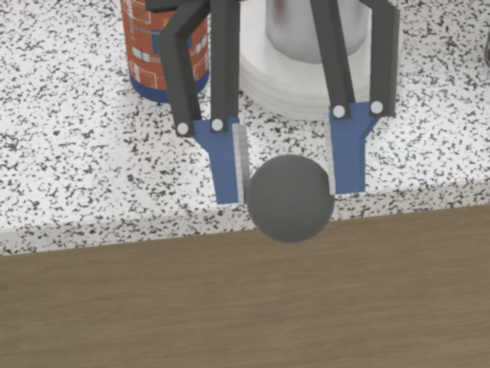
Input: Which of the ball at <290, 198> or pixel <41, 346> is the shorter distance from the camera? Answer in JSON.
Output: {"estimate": "ball at <290, 198>"}
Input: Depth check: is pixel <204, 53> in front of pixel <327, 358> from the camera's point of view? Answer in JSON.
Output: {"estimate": true}
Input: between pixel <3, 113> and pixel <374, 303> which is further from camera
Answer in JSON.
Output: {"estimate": "pixel <374, 303>"}
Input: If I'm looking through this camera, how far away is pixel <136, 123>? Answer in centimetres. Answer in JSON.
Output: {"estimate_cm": 85.6}
